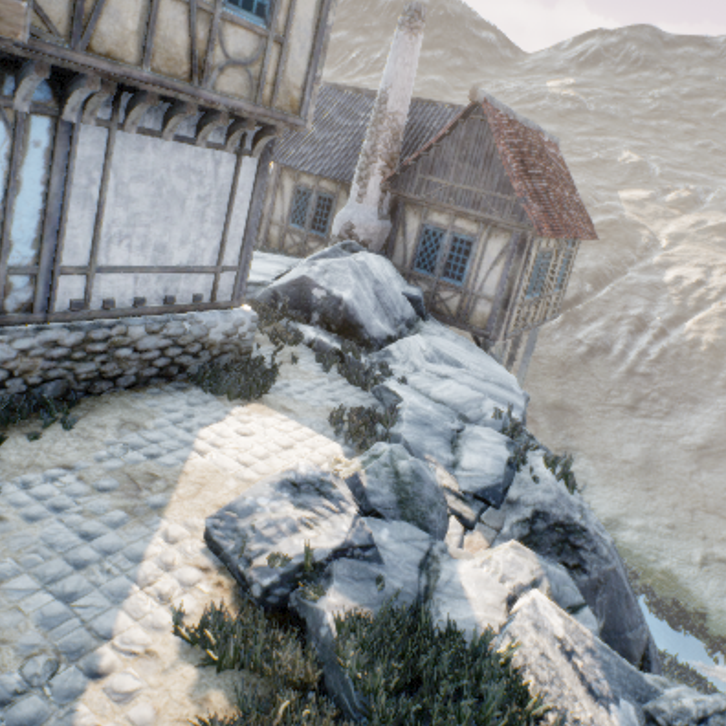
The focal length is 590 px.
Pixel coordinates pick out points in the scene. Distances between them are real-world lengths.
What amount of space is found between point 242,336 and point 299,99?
3.82 m

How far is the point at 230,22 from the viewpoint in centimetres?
667

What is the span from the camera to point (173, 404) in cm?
819

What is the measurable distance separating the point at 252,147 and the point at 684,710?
7999 mm

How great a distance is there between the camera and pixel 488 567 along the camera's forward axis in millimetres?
5938

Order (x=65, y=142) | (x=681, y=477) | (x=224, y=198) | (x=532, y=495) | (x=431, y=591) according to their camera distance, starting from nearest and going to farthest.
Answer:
(x=431, y=591) < (x=65, y=142) < (x=532, y=495) < (x=224, y=198) < (x=681, y=477)

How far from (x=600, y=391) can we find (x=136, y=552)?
3454cm

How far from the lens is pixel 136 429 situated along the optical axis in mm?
7379

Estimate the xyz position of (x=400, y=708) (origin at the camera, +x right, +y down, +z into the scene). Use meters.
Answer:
(0.26, 2.27, 4.32)

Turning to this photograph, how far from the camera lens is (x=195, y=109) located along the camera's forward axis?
696 cm

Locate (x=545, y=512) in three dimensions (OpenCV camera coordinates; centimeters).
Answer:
(224, 176, 745)

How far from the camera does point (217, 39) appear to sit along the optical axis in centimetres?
664

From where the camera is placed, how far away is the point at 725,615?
23.1m

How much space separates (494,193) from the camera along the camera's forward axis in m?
14.5

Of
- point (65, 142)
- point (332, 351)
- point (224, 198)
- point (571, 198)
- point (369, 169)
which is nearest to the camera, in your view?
point (65, 142)

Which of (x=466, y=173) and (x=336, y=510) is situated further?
(x=466, y=173)

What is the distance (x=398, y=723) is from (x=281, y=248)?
16597 millimetres

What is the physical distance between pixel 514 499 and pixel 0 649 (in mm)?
5547

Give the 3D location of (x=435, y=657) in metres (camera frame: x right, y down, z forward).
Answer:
(0.54, 2.09, 4.62)

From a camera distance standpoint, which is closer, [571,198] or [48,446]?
[48,446]

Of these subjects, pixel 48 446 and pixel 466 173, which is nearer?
pixel 48 446

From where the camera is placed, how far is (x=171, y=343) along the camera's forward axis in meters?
8.53

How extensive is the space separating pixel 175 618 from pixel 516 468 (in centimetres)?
523
